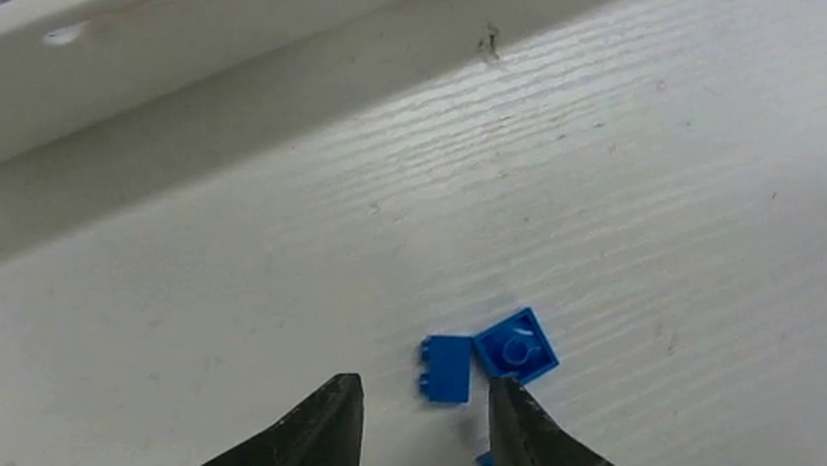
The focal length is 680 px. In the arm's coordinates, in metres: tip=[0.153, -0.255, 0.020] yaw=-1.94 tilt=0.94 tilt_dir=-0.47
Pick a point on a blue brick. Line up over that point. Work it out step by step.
Blue brick: pixel (513, 349)
Spot straight below the gripper: (431, 388)
Offset right in the image ~ 0.020 m
Offset up in the image ~ 0.009 m
Image right, in the arm's axes = (cos(yaw), sin(yaw)) = (cos(-1.94), sin(-1.94)) = (-0.361, -0.933)
Image up, in the arm's axes = (-sin(yaw), cos(yaw)) = (0.933, -0.361)
Move = offset right * image right + offset up * image up = 0.020 * (-0.361, -0.933) + 0.009 * (0.933, -0.361) = (0.001, -0.022) m
Goal = tip + move = (0.153, -0.255) + (0.001, -0.022) = (0.154, -0.277) m
Distance to move = sqrt(0.001**2 + (-0.022)**2) = 0.022 m
Already lined up (within 0.02 m)? 0.022 >= 0.02, so no
